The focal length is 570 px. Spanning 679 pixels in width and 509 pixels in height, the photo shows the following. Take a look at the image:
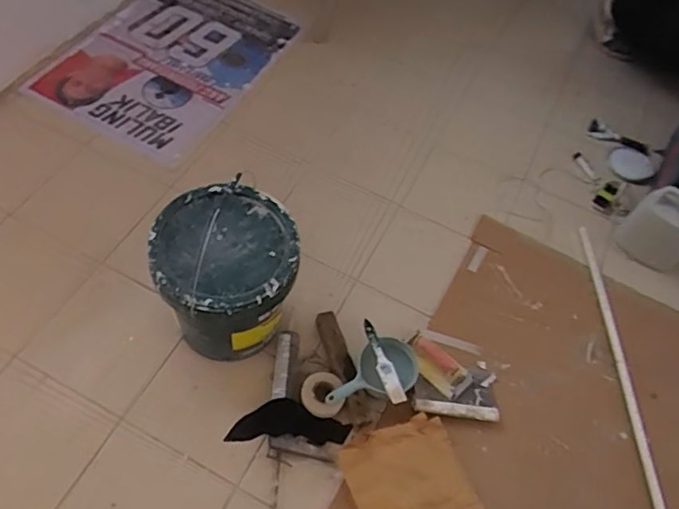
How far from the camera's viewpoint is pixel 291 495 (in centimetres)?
126.7

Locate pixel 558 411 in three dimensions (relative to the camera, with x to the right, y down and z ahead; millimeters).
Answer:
(553, 399, 1463)

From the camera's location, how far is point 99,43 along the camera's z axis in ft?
7.137

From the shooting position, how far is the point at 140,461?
1.297m

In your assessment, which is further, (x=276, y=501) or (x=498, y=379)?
(x=498, y=379)

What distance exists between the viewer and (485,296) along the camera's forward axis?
162.1 centimetres

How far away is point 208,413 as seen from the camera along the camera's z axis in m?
1.358

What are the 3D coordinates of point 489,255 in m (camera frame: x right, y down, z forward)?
(0.438, 0.004, 1.690)

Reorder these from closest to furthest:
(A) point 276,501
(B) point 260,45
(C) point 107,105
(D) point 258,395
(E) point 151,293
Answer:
(A) point 276,501, (D) point 258,395, (E) point 151,293, (C) point 107,105, (B) point 260,45

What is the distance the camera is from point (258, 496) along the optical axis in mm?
1261

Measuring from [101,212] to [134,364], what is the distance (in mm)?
545

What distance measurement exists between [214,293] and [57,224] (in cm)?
83.0

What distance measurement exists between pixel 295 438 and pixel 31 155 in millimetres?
1309

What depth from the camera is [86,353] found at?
1.428 meters

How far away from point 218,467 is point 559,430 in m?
0.840

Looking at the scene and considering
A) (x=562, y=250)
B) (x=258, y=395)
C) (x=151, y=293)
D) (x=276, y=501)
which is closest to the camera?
(x=276, y=501)

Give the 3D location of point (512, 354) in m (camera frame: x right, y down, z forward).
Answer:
(0.458, 0.265, 1.534)

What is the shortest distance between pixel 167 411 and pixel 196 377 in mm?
102

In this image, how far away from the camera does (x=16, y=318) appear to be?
1.481 meters

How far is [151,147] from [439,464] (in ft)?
4.342

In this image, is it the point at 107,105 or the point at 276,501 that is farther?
the point at 107,105

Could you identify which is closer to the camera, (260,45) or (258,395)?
(258,395)

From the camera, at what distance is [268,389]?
4.532ft
